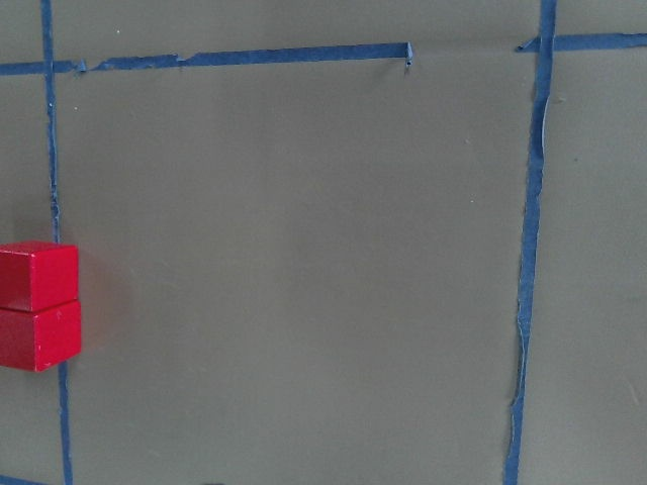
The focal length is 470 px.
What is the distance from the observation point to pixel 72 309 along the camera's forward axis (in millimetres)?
415

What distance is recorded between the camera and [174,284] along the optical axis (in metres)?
0.399

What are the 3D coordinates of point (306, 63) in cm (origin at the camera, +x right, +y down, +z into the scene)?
(-1.4, -13.4, 35.2)

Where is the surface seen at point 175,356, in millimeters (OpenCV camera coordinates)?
(-130, 100, 407)

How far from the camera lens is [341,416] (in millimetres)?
378

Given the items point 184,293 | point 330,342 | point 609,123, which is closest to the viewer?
point 609,123

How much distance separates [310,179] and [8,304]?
26.6 cm

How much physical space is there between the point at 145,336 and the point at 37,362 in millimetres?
84

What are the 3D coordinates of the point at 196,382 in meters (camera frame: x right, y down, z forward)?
(-0.111, 0.123, 0.406)

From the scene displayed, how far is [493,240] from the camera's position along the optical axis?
336 millimetres

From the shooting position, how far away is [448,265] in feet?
1.133

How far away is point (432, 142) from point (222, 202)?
171 mm

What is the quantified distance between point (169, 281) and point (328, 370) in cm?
15.4

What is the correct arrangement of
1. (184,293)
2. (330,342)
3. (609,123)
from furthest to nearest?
(184,293) → (330,342) → (609,123)

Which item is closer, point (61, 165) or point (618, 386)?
point (618, 386)

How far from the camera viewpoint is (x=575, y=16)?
0.308 m

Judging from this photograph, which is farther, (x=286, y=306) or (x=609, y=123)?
(x=286, y=306)

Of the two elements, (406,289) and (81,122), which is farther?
(81,122)

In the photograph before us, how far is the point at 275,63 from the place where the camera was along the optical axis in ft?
1.171

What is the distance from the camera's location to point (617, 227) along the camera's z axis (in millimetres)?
317

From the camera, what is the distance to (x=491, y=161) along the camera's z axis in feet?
1.083

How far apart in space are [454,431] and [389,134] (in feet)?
0.759

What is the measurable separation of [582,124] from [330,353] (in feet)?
0.808
